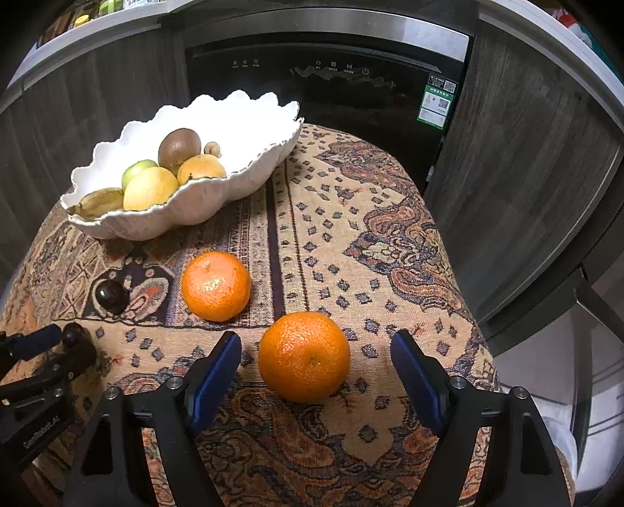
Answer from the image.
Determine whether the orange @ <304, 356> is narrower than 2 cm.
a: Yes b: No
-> b
